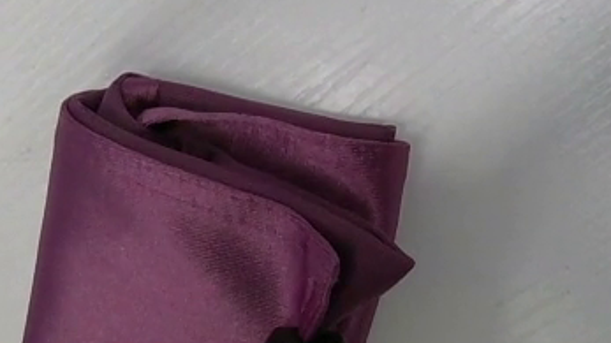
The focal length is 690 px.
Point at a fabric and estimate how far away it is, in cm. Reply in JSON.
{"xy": [215, 220], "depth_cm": 14.4}
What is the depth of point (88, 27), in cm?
16.6
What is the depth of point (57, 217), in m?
0.155
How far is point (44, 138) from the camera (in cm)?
17.5
